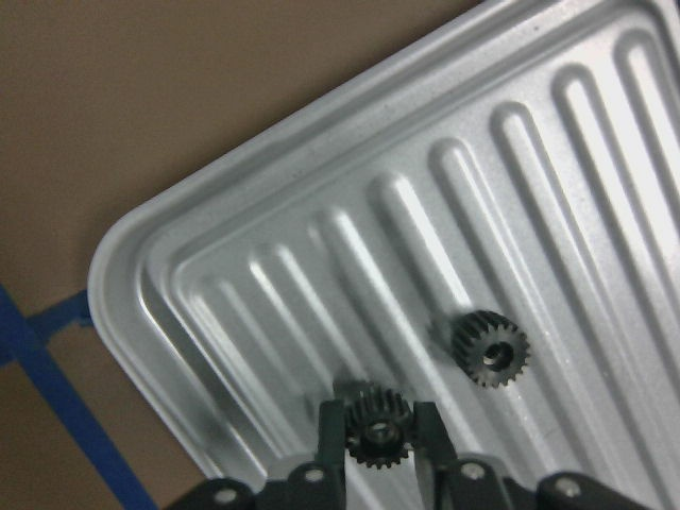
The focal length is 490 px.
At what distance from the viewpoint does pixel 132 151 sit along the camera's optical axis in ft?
0.46

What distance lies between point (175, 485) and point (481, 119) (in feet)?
0.50

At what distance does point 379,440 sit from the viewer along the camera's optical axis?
147 mm

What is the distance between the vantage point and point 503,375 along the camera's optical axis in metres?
0.15

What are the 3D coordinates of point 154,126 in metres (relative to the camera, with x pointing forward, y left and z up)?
(0.139, 0.053, 0.036)

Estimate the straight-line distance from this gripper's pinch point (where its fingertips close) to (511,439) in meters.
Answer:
0.05

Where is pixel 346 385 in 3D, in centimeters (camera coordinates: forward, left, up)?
(16.1, -0.2, -4.2)

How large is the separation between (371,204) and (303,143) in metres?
0.03

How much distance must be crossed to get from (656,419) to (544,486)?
9.8cm

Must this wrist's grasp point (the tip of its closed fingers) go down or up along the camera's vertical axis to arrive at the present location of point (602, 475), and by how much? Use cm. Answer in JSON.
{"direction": "down", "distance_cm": 2.3}

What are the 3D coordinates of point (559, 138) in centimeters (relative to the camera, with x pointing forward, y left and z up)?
(14.7, -6.5, 3.5)

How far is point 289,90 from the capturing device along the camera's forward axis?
14.0 centimetres

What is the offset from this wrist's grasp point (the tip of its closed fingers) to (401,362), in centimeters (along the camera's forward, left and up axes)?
(0.0, -0.7, 2.3)

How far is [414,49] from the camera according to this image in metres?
0.13

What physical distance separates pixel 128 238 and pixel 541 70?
125 millimetres

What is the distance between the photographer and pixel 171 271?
0.15 m

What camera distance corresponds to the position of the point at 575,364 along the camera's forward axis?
16.6 centimetres

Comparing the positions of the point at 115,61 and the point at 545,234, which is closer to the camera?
the point at 115,61

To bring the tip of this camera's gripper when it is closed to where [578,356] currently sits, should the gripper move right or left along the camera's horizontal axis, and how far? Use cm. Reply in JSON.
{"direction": "right", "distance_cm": 6.8}

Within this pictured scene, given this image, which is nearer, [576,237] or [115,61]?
[115,61]

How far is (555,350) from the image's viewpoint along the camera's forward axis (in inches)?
6.47

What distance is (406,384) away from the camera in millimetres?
163

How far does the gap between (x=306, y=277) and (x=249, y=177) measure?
0.03 metres

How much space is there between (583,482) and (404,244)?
77 mm
